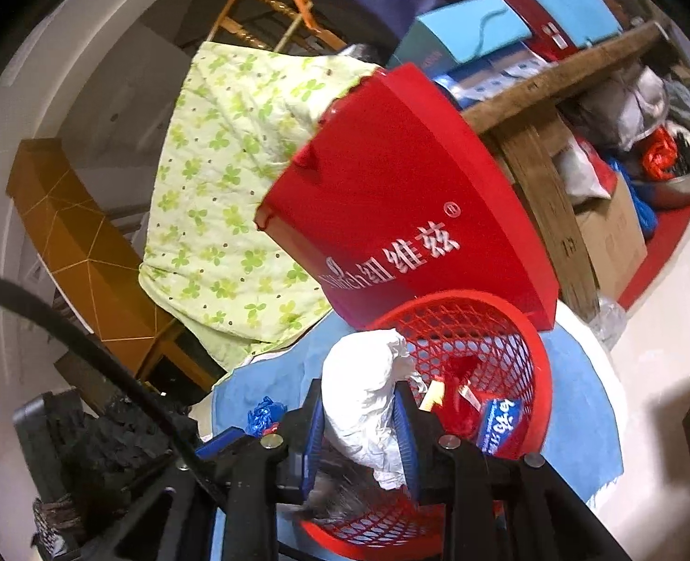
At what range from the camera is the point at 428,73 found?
0.42m

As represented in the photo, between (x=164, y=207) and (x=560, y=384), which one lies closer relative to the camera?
(x=560, y=384)

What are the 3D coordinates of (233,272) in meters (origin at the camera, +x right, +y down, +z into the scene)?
(-0.506, -0.043, 1.228)

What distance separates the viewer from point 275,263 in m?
1.21

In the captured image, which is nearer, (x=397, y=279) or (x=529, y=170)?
(x=397, y=279)

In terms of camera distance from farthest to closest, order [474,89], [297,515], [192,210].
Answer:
[192,210], [474,89], [297,515]

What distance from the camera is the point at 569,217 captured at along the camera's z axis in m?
0.42

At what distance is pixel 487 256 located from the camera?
0.838 feet

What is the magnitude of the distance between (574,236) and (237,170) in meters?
1.23

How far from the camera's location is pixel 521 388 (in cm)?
20.8

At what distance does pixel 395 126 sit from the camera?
0.21 metres

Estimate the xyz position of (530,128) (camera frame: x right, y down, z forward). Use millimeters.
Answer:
(320, -281, 373)

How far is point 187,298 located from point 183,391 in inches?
19.39

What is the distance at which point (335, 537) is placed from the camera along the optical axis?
134 millimetres

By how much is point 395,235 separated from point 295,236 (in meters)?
0.13

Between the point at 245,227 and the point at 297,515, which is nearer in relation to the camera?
the point at 297,515

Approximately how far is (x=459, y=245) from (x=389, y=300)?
13.4 centimetres

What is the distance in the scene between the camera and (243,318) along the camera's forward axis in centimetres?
117.3

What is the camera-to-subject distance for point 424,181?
0.23m

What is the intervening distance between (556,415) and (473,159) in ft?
0.86

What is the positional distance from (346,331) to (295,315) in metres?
0.43

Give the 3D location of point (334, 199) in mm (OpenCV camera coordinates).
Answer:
(-11, -81, 279)

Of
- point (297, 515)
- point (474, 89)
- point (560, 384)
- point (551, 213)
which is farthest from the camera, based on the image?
point (551, 213)
